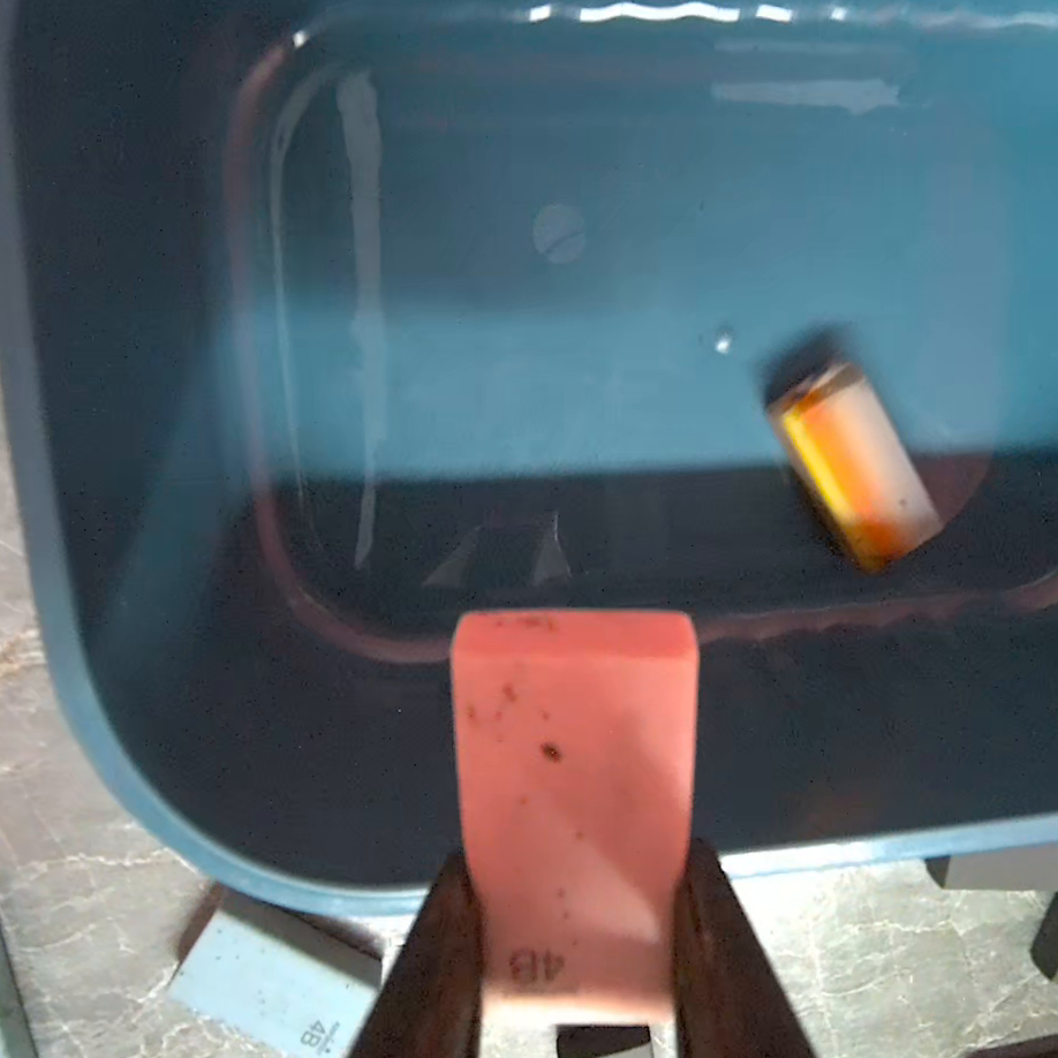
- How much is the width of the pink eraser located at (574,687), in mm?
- 24 mm wide.
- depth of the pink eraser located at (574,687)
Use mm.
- That's 78 mm.
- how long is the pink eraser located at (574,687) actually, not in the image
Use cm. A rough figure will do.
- I'd say 4 cm.
